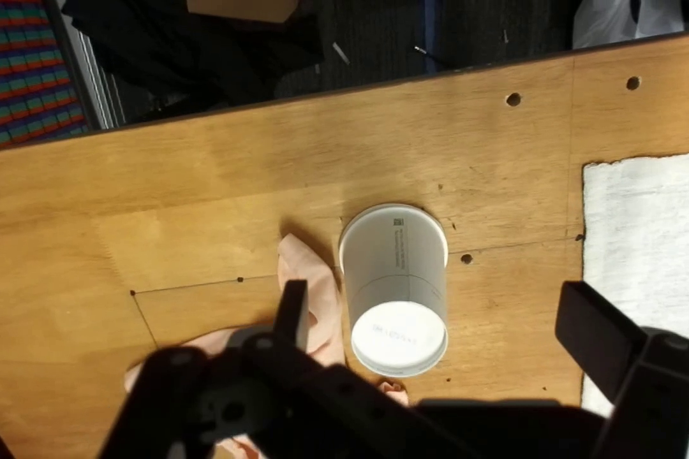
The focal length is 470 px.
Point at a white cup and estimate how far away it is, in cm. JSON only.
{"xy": [393, 250], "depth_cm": 32.2}
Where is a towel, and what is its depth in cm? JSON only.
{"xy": [666, 204], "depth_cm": 36.4}
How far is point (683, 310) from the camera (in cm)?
40.5
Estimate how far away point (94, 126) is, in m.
1.166
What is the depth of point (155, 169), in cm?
37.5
